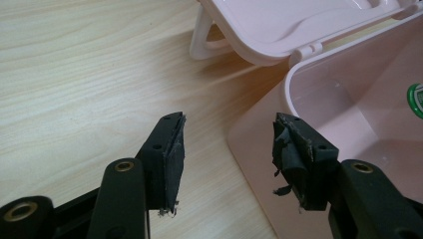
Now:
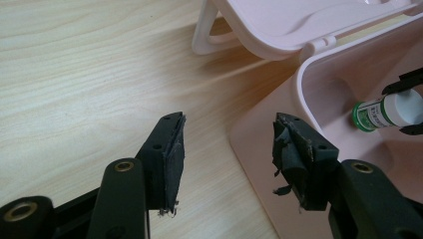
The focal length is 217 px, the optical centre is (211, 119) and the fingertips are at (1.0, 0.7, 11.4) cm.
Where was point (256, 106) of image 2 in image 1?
[252, 108]
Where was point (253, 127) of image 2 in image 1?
[249, 129]
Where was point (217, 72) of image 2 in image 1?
[215, 76]
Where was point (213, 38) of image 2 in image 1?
[210, 44]
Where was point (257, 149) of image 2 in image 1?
[254, 150]
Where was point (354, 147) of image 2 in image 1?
[351, 147]
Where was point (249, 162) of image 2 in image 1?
[247, 163]
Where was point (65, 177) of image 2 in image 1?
[71, 179]
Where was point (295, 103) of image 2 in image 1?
[284, 106]
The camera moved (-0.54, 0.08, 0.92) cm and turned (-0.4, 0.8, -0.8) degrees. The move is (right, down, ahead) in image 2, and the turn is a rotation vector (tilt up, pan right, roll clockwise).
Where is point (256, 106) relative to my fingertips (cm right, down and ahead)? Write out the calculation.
Same point in image 1: (252, 108)
Lens distortion: small
With the camera's turn undone = (252, 108) rotated by (0.4, -0.8, 0.8) degrees = (249, 107)
Shift in x = 249 - 256 = -7 px, too small to triangulate
Estimated depth: about 17.7 cm
Right of the camera = (x - centre x) * depth / focal length = (256 - 211) * 17.7 / 217 = 3.7 cm
Down from the camera = (y - centre y) * depth / focal length = (106 - 119) * 17.7 / 217 = -1.1 cm
From the fingertips = (right, down, depth) - fingertips = (3.7, -1.1, 17.7) - (1.0, 0.7, 11.4) = (2.7, -1.8, 6.3) cm
Would the fingertips close on that exact spot? no
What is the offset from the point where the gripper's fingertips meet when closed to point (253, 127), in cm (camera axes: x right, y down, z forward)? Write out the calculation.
Same point in image 1: (249, 129)
Lens distortion: small
With the camera's turn undone = (249, 129) rotated by (0.4, -0.8, 0.8) degrees = (246, 128)
Shift in x = 246 - 253 = -7 px, too small to triangulate
Estimated depth: about 17.9 cm
Right of the camera = (x - centre x) * depth / focal length = (253 - 211) * 17.9 / 217 = 3.5 cm
Down from the camera = (y - centre y) * depth / focal length = (127 - 119) * 17.9 / 217 = 0.7 cm
From the fingertips = (right, down, depth) - fingertips = (3.5, 0.7, 17.9) - (1.0, 0.7, 11.4) = (2.5, 0.0, 6.5) cm
Would the fingertips close on that exact spot? no
